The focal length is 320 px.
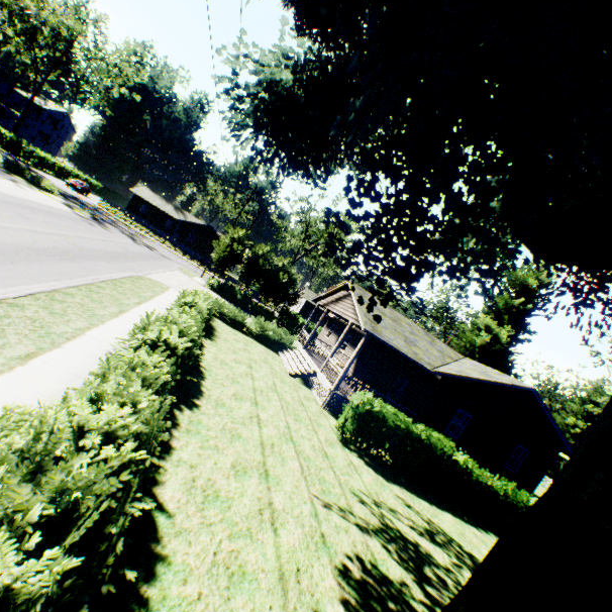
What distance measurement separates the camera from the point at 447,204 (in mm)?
4118

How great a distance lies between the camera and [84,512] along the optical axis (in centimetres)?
316

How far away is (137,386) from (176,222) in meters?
63.2

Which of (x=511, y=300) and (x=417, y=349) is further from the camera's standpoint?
(x=511, y=300)

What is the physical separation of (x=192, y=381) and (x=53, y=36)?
5271 cm

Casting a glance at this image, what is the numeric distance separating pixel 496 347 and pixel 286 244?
108 feet

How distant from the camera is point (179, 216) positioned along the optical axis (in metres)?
62.9

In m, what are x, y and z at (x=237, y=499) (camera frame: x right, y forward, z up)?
(-1.38, 6.46, -3.91)

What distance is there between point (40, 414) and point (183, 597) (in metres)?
2.99

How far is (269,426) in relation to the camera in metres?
10.5

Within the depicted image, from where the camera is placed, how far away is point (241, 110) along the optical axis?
6012 millimetres

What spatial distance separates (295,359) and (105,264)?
40.2 ft

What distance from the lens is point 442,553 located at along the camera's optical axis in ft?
30.5

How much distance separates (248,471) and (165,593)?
3.55 m

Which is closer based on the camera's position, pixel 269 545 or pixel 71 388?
pixel 269 545

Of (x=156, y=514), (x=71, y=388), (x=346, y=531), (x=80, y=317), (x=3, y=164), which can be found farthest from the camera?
(x=3, y=164)

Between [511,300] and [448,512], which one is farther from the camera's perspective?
[511,300]

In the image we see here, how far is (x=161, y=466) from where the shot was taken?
6096 mm

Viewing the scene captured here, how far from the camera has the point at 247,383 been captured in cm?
1323

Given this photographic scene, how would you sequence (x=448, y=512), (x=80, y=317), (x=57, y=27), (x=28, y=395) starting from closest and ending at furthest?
(x=28, y=395), (x=80, y=317), (x=448, y=512), (x=57, y=27)

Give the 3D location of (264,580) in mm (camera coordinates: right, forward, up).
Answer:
(-668, 5085, -4366)

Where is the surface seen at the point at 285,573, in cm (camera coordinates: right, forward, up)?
(-35, 545, -456)

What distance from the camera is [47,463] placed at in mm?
3468
